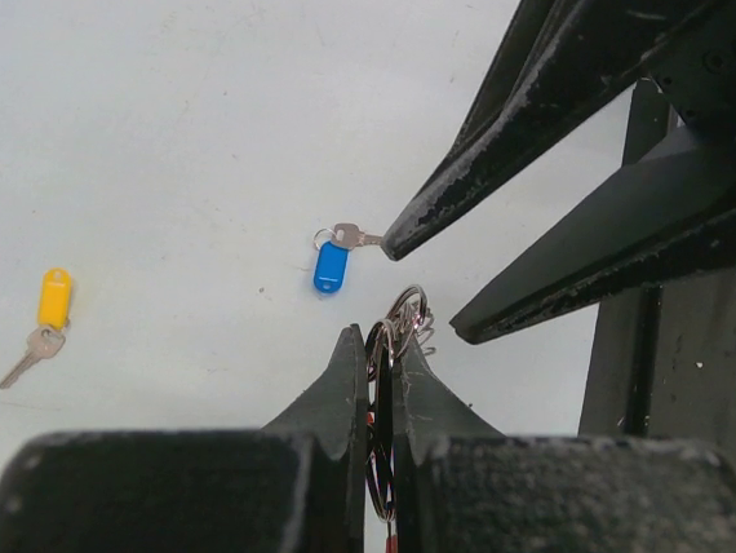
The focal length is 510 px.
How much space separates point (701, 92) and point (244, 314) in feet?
1.07

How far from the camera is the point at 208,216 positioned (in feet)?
1.39

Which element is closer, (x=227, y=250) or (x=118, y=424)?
(x=118, y=424)

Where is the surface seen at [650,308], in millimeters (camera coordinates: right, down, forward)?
(214, 24, 371)

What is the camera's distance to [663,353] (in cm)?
34.9

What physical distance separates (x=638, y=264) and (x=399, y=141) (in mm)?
373

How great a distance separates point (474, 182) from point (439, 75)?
421mm

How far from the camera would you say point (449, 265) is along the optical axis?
1.279 ft

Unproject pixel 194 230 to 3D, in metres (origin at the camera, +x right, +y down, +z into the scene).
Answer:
(-0.142, -0.037, 0.418)

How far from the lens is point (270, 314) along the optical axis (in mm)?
381

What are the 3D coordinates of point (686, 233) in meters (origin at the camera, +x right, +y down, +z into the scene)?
(0.057, -0.008, 0.087)

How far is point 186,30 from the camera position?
20.60 inches

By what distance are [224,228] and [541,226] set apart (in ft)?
0.85

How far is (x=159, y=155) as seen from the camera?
0.45m

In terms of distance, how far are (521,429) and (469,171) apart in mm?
283

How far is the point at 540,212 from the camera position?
16.03 inches

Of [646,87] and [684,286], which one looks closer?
[684,286]

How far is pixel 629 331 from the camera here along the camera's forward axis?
363mm

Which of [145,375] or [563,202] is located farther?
[563,202]

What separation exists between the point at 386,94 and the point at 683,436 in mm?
366

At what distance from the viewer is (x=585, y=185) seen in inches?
16.40

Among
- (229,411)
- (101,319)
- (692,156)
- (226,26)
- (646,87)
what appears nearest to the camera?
(692,156)

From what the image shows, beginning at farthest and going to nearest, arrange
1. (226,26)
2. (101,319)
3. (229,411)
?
(226,26), (101,319), (229,411)
